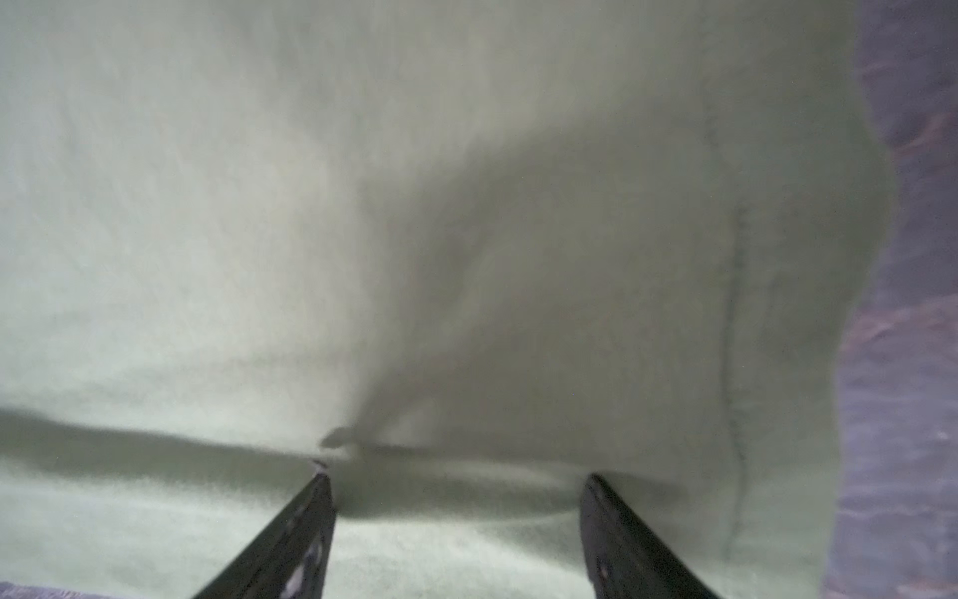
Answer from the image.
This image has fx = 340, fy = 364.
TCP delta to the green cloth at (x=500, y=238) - right 1.0 centimeters / up 6.4 centimeters / forward 1.5 centimeters
